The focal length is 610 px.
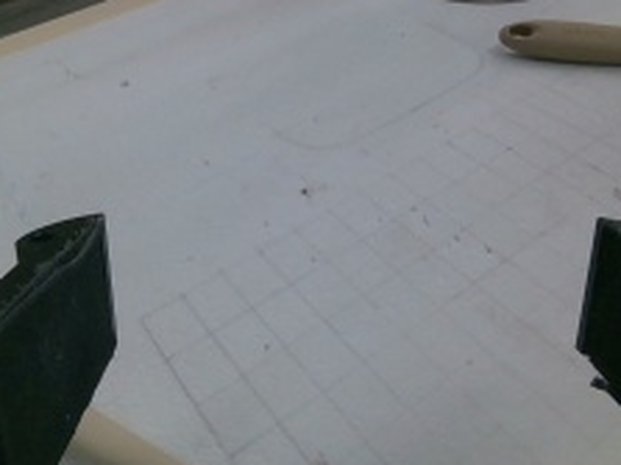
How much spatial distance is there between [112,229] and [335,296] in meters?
0.11

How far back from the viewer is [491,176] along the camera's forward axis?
0.969ft

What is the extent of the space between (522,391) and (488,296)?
42mm

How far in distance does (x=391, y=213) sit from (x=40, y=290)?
0.22 metres

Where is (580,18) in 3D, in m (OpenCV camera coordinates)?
(0.177, -0.141, 0.399)

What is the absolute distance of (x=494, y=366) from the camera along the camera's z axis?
22.4 centimetres

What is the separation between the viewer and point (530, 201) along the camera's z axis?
282 mm

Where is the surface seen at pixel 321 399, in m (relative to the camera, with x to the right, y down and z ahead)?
(0.004, 0.059, 0.217)

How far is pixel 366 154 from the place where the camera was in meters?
0.31

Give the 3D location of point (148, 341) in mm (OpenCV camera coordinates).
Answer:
(-64, 43, 238)

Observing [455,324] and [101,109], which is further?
[101,109]

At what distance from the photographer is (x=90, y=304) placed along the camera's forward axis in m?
0.09

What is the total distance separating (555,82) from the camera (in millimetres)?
348

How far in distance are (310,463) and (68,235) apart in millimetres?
140

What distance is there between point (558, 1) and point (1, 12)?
1.95m

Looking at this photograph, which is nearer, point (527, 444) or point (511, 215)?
point (527, 444)

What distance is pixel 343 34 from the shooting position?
39.9 centimetres

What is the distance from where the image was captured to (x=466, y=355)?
0.746 feet

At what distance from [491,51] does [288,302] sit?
0.737 feet

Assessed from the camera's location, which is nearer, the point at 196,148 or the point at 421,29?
the point at 196,148

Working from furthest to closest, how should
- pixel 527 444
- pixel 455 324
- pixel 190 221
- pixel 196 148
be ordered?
pixel 196 148, pixel 190 221, pixel 455 324, pixel 527 444

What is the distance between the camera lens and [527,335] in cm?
23.2

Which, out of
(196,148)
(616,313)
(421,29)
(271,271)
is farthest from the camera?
(421,29)
